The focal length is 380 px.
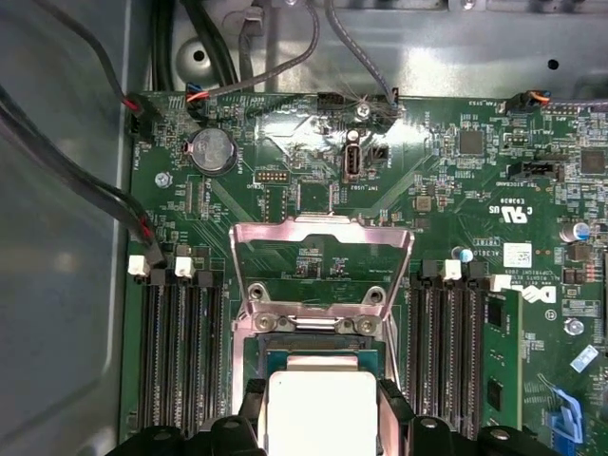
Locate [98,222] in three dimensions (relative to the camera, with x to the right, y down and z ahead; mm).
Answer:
(-88, -4, 159)

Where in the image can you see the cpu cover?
(276,233)

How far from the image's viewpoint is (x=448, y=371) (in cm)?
17.1

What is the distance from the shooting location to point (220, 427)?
103 mm

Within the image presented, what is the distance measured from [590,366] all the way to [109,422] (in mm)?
224

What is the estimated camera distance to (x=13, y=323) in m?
0.115

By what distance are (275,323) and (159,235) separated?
70 mm

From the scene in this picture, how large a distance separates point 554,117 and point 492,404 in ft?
0.448

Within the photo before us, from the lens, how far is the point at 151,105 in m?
0.170

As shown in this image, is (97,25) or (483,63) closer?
(97,25)

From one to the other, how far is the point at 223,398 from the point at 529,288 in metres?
0.152

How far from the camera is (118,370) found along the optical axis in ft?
0.572

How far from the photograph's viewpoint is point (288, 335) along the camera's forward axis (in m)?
0.158

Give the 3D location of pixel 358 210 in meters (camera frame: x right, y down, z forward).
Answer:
(0.026, -0.011, 0.178)

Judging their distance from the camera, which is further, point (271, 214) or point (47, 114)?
point (271, 214)

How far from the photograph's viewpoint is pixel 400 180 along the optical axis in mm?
179

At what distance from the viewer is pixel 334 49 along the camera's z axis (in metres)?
0.195

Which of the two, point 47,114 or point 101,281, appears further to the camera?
point 101,281
